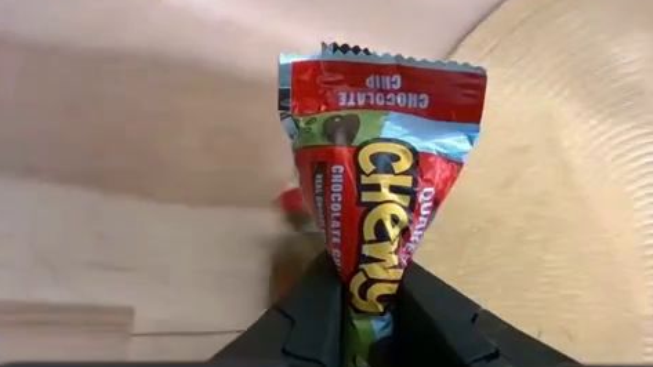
<question>Find the depth of the red granola bar located at (369, 181). (Unit: cm) Answer in JSON.</question>
<answer>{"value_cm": 8.6}</answer>
<question>What distance separates the point at (412, 272) from the camera, in cm? Answer in JSON.</question>
<answer>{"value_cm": 9.1}</answer>
<question>What's the depth to the wrapper located at (365, 306), in cm? Answer in JSON.</question>
<answer>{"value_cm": 8.5}</answer>
<question>Work out how far the point at (216, 68) is from the camera's viewpoint. (Unit: cm) Answer in JSON.</question>
<answer>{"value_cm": 13.9}</answer>
<question>Can you tell how far the point at (412, 106) is from the camera, in cm? Answer in JSON.</question>
<answer>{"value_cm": 8.7}</answer>
<question>Depth of the point at (173, 42) from the viewer, in cm? Answer in JSON.</question>
<answer>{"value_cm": 13.3}</answer>
<question>Please give distance of the point at (412, 272) from the wrapper located at (365, 306). (Unit: cm) Answer in JSON.</question>
<answer>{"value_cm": 1.3}</answer>
